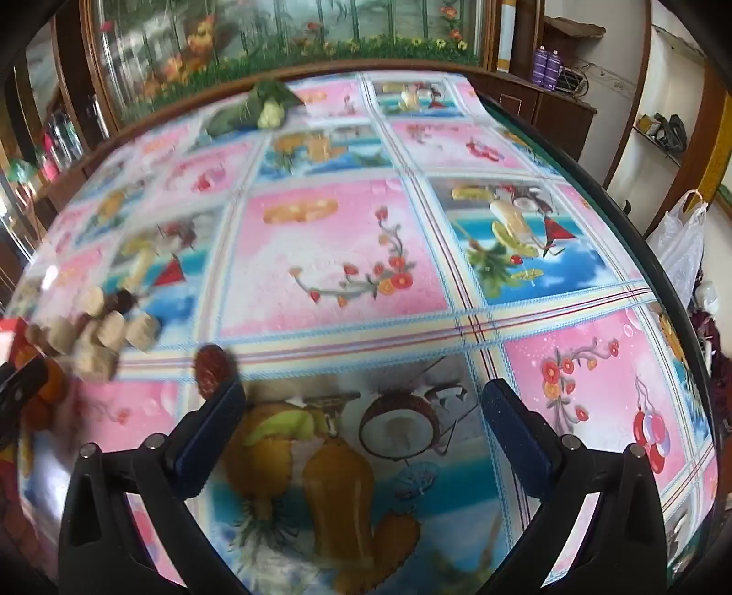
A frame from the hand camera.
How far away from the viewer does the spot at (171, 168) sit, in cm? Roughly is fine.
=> 28 cm.
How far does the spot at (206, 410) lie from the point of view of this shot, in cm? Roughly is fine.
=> 8 cm.
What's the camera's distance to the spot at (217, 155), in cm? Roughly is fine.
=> 27 cm.
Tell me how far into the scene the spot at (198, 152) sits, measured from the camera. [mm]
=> 296 mm.
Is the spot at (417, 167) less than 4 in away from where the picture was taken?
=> No.
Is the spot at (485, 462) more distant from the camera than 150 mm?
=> No.
